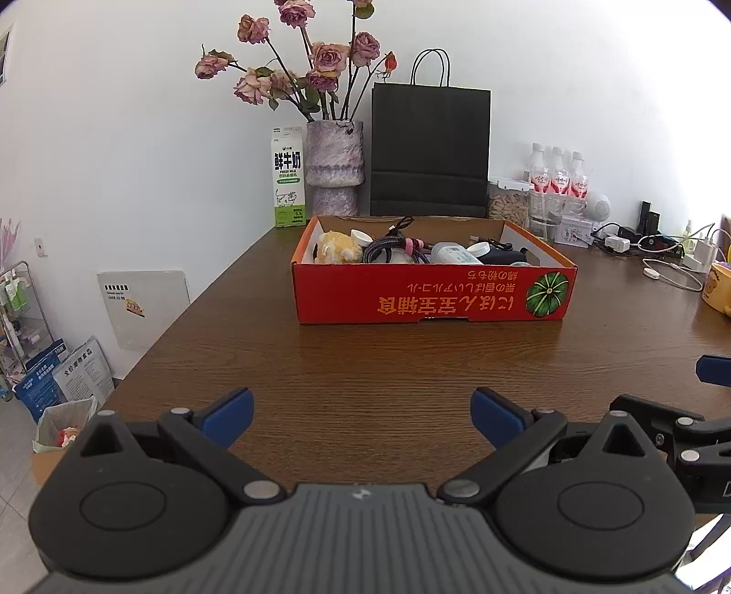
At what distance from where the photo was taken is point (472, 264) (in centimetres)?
34.4

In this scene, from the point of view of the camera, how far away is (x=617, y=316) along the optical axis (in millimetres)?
390

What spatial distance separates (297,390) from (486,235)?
439 millimetres

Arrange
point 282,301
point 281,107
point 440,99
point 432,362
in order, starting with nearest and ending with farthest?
point 432,362 < point 282,301 < point 440,99 < point 281,107

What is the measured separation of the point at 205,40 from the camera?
2.106 ft

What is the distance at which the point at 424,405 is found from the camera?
266 mm

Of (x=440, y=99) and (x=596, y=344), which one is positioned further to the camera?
(x=440, y=99)

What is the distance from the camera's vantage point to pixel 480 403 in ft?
0.42

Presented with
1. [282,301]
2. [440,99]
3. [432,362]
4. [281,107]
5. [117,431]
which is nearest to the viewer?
[117,431]

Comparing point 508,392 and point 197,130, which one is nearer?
point 508,392

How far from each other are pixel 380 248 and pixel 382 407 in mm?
225

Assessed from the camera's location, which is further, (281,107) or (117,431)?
(281,107)

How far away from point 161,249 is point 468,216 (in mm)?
899

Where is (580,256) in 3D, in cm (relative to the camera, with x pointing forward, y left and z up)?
(62.8, -47.4, 10.7)

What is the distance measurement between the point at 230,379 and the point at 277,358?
5.2 centimetres

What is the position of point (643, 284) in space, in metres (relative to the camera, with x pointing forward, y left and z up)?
(0.501, -0.550, 0.041)

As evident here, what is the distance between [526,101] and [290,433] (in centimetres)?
88.6

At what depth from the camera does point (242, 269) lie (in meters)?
0.54

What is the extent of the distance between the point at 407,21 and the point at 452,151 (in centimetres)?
37.3

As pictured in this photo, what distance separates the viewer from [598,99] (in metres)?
0.64

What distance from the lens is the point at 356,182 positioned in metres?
0.71

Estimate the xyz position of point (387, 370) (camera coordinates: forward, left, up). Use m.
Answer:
(0.306, -0.023, -0.059)

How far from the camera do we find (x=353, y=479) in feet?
0.67
